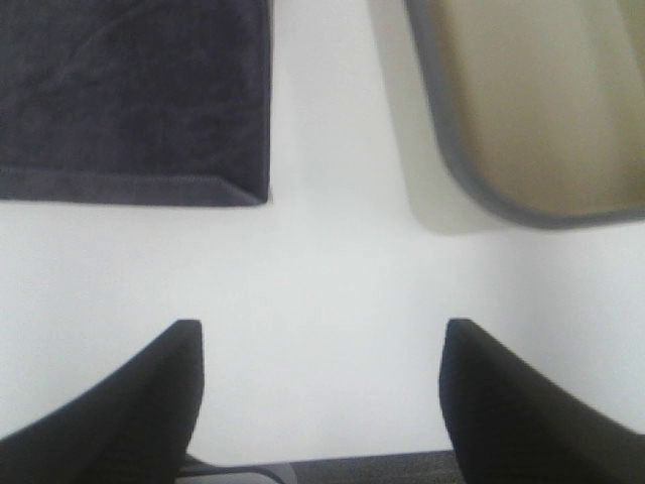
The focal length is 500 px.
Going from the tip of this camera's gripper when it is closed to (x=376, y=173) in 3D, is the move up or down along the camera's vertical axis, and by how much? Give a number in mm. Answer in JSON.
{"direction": "up", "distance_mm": 75}

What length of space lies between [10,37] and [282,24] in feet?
0.826

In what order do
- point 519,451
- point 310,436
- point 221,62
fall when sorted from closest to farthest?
point 519,451
point 310,436
point 221,62

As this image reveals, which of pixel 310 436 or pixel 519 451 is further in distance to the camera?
pixel 310 436

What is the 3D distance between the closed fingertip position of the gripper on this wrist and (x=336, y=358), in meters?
0.297

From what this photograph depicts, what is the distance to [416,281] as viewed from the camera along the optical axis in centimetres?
41.5

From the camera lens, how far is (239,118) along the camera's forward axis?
44.5 cm

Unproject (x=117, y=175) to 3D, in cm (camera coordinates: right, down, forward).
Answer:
(-17.9, -4.2, 44.1)

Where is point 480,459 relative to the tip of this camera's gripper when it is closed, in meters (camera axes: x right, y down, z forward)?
(0.030, 0.014, -0.022)

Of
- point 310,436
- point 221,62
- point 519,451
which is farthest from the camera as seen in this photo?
point 221,62

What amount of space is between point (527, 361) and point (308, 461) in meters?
0.189

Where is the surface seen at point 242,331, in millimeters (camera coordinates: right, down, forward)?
(-66, 88, 415)

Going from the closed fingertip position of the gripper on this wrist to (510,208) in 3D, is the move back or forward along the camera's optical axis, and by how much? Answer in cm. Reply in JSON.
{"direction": "forward", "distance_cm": 9.8}

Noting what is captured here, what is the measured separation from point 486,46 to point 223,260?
289 millimetres

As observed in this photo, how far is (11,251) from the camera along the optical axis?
17.12 inches

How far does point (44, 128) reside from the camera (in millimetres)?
452

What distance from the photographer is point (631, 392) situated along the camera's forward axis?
1.287ft

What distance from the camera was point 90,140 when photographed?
0.448m

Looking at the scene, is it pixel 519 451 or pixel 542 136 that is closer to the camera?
pixel 519 451

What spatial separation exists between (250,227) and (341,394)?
0.156 meters

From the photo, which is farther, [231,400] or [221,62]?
[221,62]

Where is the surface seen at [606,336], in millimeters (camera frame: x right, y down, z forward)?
(223, 88, 400)

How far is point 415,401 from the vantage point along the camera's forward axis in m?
0.399

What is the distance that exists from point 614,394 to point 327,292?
235mm

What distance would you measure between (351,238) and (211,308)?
13.0cm

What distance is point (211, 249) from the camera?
1.402 ft

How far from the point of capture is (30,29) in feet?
1.540
